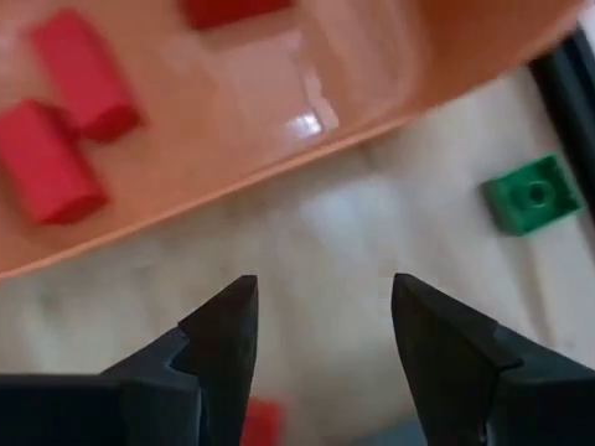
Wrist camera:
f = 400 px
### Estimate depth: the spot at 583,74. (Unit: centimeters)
20.4 centimeters, roughly.

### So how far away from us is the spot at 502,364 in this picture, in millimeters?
61 millimeters or so.

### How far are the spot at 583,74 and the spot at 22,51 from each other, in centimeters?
That's roughly 30.5 centimeters.

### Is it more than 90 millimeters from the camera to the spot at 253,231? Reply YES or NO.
YES.

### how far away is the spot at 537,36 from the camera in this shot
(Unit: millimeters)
Estimated at 110 millimeters.

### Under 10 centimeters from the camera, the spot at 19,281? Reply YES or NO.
NO.

